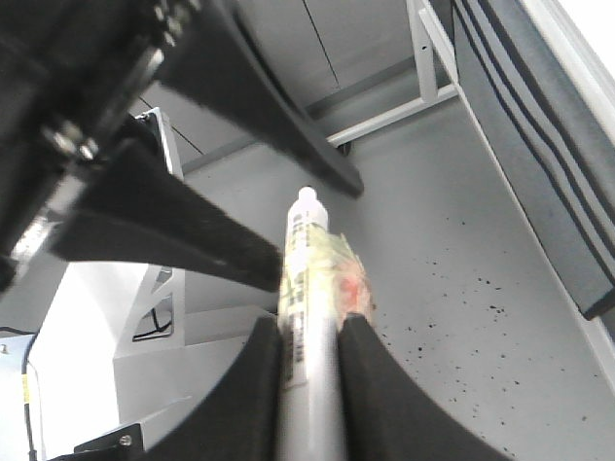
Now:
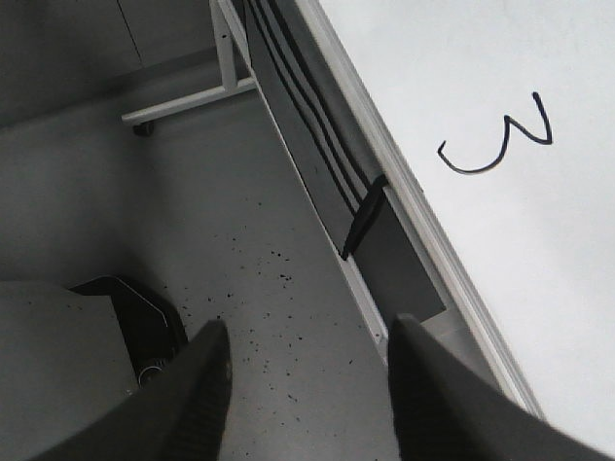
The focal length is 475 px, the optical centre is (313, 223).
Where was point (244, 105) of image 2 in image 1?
[444, 114]
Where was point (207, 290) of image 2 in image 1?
[408, 318]
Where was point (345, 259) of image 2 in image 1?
[589, 318]
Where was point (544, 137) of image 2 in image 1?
out of view
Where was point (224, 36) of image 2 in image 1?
[424, 47]
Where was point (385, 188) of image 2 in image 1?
out of view
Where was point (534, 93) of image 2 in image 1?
out of view
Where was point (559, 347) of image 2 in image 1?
out of view
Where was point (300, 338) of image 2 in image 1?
[516, 383]
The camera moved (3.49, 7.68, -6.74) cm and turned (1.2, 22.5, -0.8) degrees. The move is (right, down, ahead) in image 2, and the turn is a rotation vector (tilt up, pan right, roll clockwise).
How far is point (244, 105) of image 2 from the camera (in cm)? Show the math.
In image 1: (444, 114)
Lens distortion: small
Without the rotation = (444, 114) rotated by (-1.2, -22.5, 0.8) degrees = (255, 128)
Disparity in y = 128 - 105 = 23 px
Pixels from centre = 128 - 223 = -95 px
Depth = (focal length * move down - pixels from centre * move ahead) / disparity = (475 * 7.68 - (-95) * (-6.74)) / 23 = (3648 - 640.3) / 23 = 3007.7 / 23 = 130.8 cm
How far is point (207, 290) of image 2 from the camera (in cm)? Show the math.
In image 1: (408, 318)
Lens distortion: small
Without the rotation = (408, 318) rotated by (-1.2, -22.5, 0.8) degrees = (218, 329)
Disparity in y = 329 - 290 = 39 px
Pixels from centre = 329 - 223 = 106 px
Depth = (focal length * move down - pixels from centre * move ahead) / disparity = (475 * 7.68 - 106 * (-6.74)) / 39 = (3648 - (-714.44)) / 39 = 4362.44 / 39 = 111.9 cm
